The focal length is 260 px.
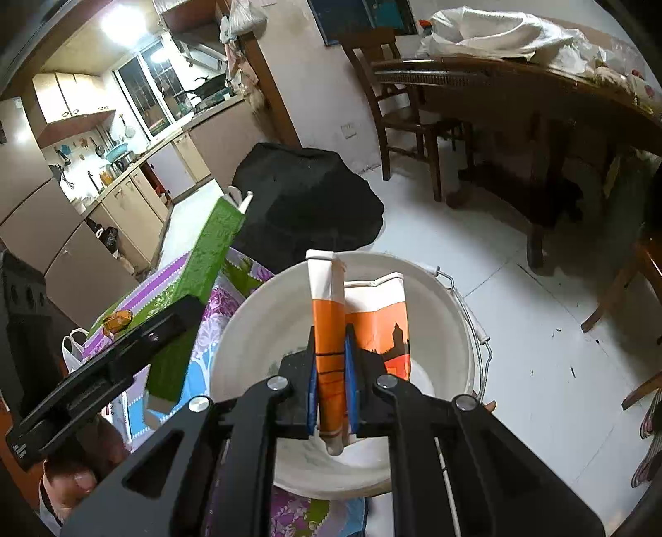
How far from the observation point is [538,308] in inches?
26.17

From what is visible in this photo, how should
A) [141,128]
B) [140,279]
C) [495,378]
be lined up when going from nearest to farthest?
[495,378]
[140,279]
[141,128]

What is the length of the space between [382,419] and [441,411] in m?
0.021

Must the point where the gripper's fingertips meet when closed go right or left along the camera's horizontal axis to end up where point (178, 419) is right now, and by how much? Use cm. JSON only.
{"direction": "left", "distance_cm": 4.7}

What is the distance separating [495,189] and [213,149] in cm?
159.4

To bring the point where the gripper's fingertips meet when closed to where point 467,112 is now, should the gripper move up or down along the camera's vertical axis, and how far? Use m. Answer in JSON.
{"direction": "up", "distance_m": 0.495}

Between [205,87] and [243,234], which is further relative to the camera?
[205,87]

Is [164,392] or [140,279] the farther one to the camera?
[140,279]

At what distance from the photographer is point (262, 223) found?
3.395 ft

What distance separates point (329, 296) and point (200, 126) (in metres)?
1.679

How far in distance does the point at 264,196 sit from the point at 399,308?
3.700ft

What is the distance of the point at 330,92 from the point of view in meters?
1.197

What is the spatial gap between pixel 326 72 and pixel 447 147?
99.7 centimetres

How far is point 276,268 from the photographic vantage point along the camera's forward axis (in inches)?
42.13

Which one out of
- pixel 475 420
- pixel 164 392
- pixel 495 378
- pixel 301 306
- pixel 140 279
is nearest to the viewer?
pixel 475 420

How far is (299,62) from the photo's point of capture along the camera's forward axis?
1013 mm

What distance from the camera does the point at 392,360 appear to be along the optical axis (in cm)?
11.3

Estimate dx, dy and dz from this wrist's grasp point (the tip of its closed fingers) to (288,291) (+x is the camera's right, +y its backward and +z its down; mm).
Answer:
(-55, -173, -15)

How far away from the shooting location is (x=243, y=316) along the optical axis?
0.887 feet

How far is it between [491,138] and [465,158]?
1.991ft

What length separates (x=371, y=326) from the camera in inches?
4.61

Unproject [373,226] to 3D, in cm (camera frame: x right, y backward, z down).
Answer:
(18.9, -117.5, -21.9)

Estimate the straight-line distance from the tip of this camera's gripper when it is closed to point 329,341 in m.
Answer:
0.037

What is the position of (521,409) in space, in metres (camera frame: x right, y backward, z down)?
(0.542, -0.496, 0.391)

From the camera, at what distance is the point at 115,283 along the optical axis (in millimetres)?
1033

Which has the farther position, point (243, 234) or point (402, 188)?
point (402, 188)

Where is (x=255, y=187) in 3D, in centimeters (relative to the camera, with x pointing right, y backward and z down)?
(-39.8, -120.8, -44.2)
